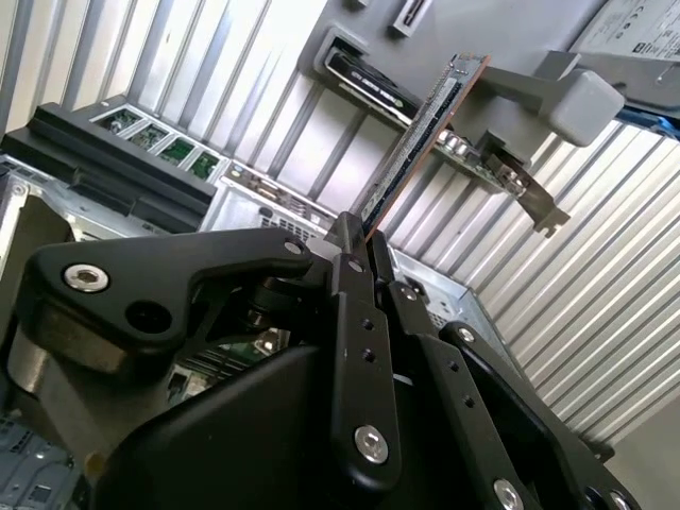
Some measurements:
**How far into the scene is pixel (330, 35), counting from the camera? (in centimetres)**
27.7 cm

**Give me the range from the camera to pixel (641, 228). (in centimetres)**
40.2 cm

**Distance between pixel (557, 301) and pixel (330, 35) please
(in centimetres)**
34.4 cm

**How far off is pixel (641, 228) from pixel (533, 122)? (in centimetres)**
16.9 cm

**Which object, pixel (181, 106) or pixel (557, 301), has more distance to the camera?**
pixel (557, 301)

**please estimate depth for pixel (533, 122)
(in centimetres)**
34.1 cm

